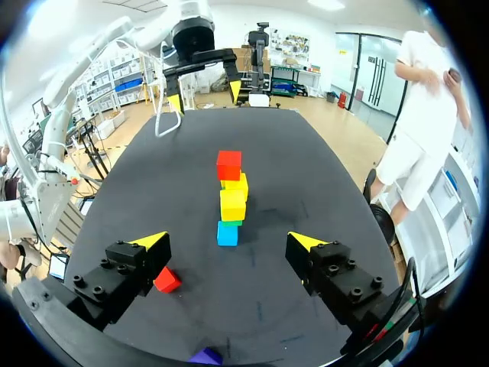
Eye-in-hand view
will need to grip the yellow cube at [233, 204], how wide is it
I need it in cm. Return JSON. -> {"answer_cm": 3.0}
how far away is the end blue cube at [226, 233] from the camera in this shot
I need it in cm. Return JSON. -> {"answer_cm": 22.9}
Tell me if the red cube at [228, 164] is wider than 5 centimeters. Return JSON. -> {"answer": false}
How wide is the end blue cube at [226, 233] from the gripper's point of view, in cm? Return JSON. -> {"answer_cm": 2.9}
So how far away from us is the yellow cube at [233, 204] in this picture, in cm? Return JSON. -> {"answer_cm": 19.4}
